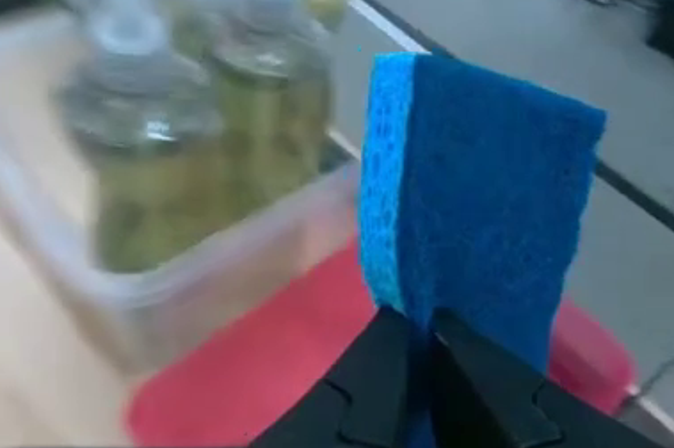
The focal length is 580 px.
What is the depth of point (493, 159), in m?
0.111
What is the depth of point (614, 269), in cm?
167.0
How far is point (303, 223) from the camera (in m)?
0.320
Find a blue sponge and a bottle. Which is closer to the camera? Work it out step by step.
Blue sponge: pixel (477, 160), depth ~ 10.9 cm
Bottle: pixel (137, 98), depth ~ 23.2 cm
Depths: 10.9 < 23.2
Answer: blue sponge
